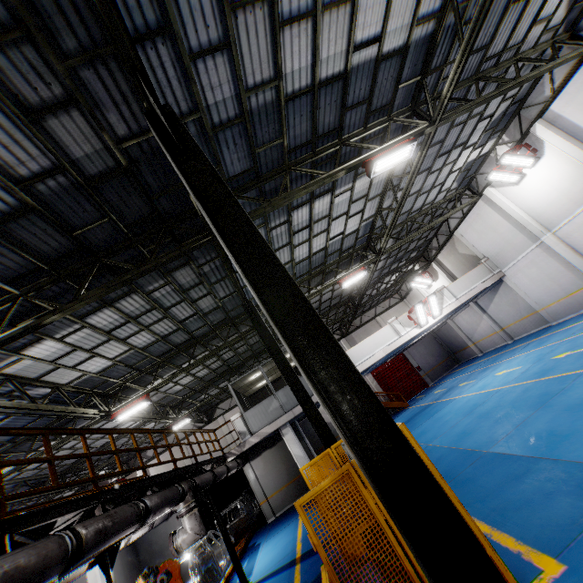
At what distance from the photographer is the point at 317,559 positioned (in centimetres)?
824

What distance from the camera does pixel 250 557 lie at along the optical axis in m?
12.7

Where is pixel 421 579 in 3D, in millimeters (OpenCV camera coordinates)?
(1701, 3779, 3820)

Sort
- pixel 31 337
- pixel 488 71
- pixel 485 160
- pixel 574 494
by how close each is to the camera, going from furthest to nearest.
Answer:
1. pixel 485 160
2. pixel 488 71
3. pixel 31 337
4. pixel 574 494

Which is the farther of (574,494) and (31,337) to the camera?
(31,337)

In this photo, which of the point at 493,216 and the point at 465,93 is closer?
the point at 465,93

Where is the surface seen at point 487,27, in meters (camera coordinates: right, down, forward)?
(5.81, -7.81, 8.63)

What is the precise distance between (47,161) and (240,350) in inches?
599

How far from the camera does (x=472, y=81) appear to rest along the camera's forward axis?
32.6 ft

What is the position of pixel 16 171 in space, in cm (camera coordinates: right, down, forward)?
(-492, -215, 523)

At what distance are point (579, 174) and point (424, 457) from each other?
15527mm

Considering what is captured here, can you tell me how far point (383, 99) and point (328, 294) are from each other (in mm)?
12743

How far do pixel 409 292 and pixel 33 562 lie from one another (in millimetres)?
30141

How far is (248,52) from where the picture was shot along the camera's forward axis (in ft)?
18.8

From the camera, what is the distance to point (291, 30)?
5.84 m

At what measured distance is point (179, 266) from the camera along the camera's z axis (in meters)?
9.48

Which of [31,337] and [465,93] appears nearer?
[31,337]

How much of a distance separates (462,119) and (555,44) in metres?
3.70

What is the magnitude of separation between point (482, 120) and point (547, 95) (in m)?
2.82

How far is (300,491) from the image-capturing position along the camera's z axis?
17391 mm

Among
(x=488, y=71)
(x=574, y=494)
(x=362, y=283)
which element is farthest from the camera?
(x=362, y=283)

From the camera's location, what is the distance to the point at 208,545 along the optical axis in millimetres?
11180

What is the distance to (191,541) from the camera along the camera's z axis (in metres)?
7.57
